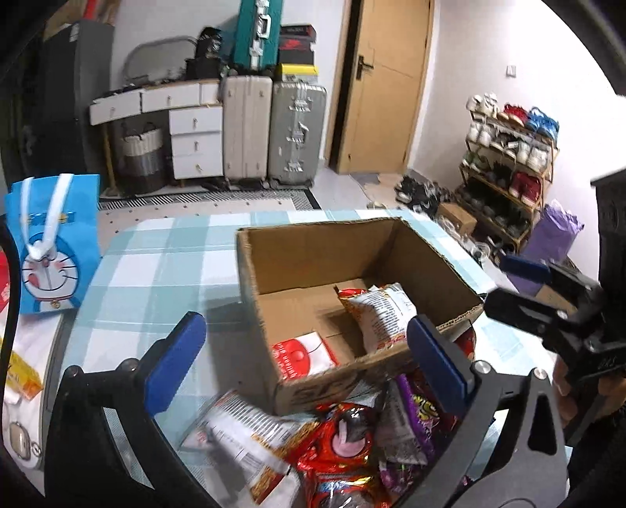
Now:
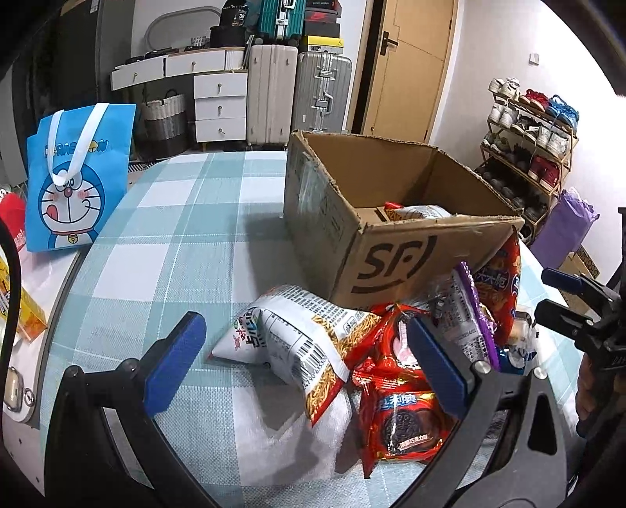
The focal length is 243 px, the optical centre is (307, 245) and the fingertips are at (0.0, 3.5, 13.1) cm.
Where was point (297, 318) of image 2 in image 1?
[239, 435]
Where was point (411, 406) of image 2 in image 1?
[345, 489]
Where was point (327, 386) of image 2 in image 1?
[268, 480]
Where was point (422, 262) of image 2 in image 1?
[357, 381]
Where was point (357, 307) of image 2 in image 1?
[300, 410]
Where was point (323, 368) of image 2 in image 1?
[261, 471]
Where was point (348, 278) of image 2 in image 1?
[282, 402]
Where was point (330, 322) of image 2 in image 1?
[267, 438]
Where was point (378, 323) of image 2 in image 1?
[316, 428]
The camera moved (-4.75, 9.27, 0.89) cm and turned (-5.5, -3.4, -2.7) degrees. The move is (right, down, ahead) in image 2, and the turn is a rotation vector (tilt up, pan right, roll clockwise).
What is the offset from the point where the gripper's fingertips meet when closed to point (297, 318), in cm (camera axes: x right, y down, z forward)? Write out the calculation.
Same point in image 1: (239, 435)
Lens distortion: too large to triangulate
Depth by eye ≈ 15.9 cm
Right of the camera = (x - centre x) · depth / focal length = (297 - 307) · 15.9 / 243 = -0.7 cm
Down from the camera = (y - centre y) · depth / focal length = (318 - 245) · 15.9 / 243 = 4.8 cm
From the fingertips = (right, down, depth) - fingertips = (-0.7, 4.8, 15.9) - (0.0, 3.5, 13.1) = (-0.7, 1.3, 2.8) cm
Would closing now pinch that exact spot? no
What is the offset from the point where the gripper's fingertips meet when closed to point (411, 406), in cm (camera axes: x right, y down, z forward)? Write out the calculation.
Same point in image 1: (345, 489)
Lens distortion: too large to triangulate
Depth by eye ≈ 14.5 cm
Right of the camera ≈ 8.1 cm
Down from the camera ≈ 12.6 cm
From the fingertips = (right, down, depth) - fingertips = (8.1, 12.6, 14.5) - (0.0, 3.5, 13.1) = (8.1, 9.1, 1.4) cm
Would closing now pinch that exact spot? no
